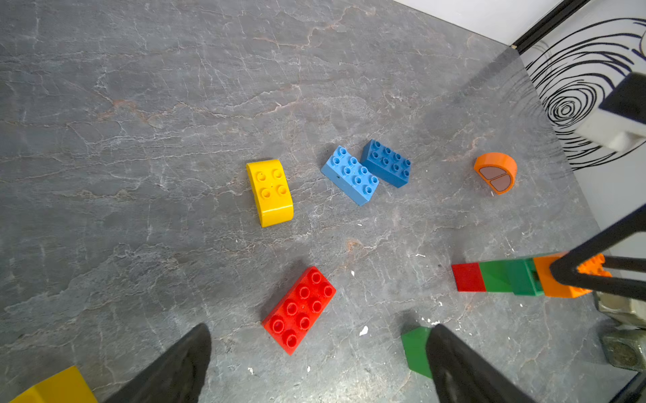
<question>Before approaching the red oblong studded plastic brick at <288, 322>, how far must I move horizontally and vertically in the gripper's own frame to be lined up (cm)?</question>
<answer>2.7 cm to the left; 8.1 cm down</answer>
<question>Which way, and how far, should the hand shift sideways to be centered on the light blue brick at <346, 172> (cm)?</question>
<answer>3.0 cm to the right</answer>
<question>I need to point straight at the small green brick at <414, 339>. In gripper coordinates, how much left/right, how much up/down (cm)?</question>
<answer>9.5 cm to the right; 13.1 cm down</answer>
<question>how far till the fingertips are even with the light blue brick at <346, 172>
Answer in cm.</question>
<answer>about 18.2 cm</answer>
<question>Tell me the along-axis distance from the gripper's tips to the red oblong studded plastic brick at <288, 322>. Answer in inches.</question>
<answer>about 2.5 in</answer>
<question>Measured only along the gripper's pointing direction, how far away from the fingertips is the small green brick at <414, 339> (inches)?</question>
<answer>about 3.3 in</answer>
